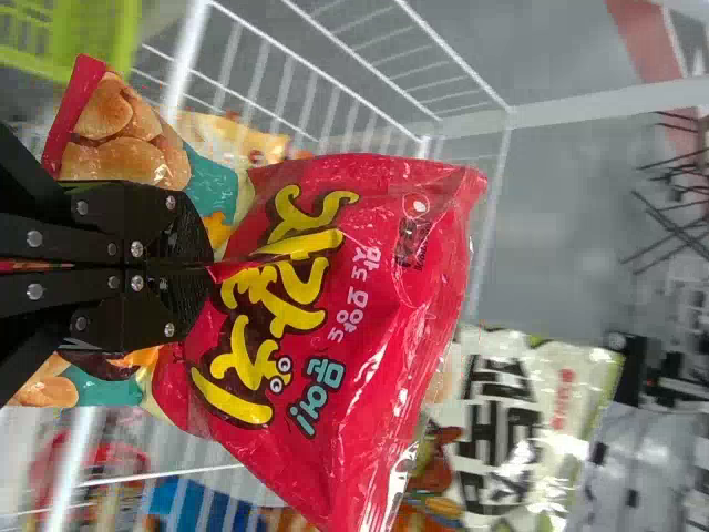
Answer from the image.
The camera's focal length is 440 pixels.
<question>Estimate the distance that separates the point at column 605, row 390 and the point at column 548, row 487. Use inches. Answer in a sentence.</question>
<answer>Between the point at column 605, row 390 and the point at column 548, row 487, the distance is 3.1 inches.</answer>
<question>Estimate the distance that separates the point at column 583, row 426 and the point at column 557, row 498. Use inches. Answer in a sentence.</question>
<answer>Between the point at column 583, row 426 and the point at column 557, row 498, the distance is 2.0 inches.</answer>
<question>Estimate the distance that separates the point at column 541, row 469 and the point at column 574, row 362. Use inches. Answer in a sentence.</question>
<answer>Between the point at column 541, row 469 and the point at column 574, row 362, the distance is 3.1 inches.</answer>
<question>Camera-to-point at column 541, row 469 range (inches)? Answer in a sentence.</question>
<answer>The photo places the point at column 541, row 469 at a depth of 11.5 inches.</answer>
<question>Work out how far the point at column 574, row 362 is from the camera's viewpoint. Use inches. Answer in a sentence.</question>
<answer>The camera sees the point at column 574, row 362 at a depth of 12.5 inches.</answer>
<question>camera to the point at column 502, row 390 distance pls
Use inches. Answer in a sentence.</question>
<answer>Seen from the camera, the point at column 502, row 390 lies at a depth of 12.2 inches.</answer>
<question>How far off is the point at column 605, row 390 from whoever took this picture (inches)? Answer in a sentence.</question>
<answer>Looking through the camera, the point at column 605, row 390 is about 12.1 inches away.</answer>
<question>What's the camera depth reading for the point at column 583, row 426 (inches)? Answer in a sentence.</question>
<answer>Measured from the camera, the point at column 583, row 426 is 11.7 inches away.</answer>
